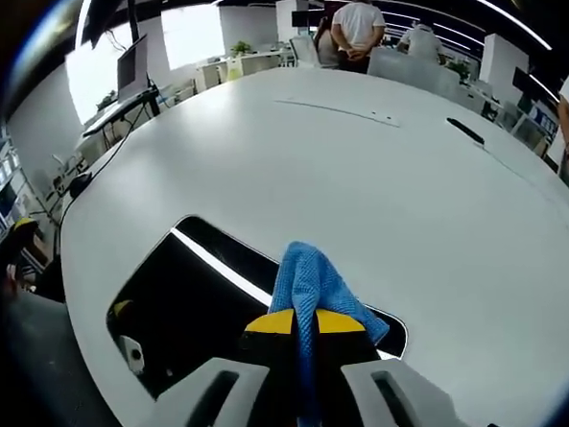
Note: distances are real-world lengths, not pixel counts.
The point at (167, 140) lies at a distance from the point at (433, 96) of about 35.8 inches.
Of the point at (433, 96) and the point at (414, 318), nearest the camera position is the point at (414, 318).
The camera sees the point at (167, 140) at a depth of 14.2 inches.
